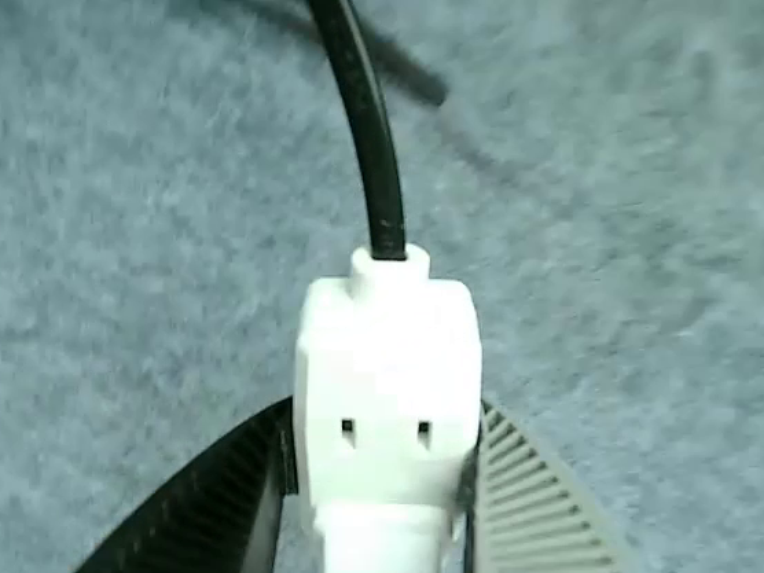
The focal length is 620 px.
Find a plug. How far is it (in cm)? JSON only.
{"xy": [388, 349], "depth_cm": 10.6}
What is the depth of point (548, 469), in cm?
10.6
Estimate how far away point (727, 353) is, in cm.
18.7
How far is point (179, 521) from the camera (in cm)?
9.3
